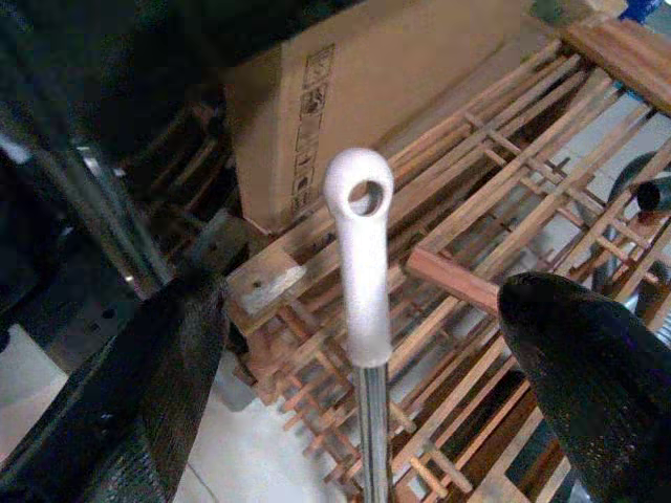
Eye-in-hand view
**How far is the spot at pixel (444,263) from the cardboard box near (368,95)? Use cm.**
12.4 cm.

**Please verify whether the lens is less than 50 cm from the cardboard box near (368,95). Write 1 for yes and 0 for no.**
1

**What distance separates the spot at pixel (209,302) from the camera? Use cm.**
8.6 cm.

